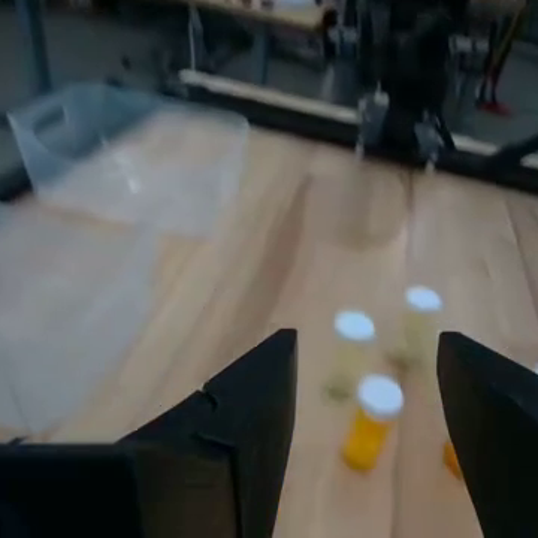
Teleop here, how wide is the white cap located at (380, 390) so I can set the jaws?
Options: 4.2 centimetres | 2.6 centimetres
2.6 centimetres
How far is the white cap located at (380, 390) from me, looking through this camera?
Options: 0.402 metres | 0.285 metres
0.285 metres
